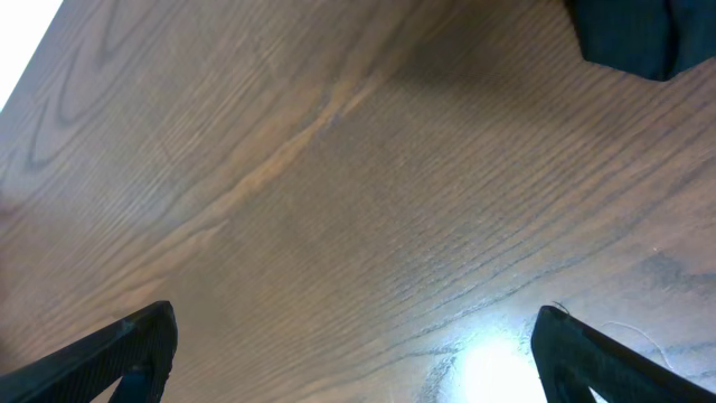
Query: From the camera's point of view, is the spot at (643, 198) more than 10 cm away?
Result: Yes
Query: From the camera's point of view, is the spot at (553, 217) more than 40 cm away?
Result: No
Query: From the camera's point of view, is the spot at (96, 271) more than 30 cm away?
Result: Yes
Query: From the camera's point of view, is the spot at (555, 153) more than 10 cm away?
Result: Yes
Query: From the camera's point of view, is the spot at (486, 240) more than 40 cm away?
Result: No
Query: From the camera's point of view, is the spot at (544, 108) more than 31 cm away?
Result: No
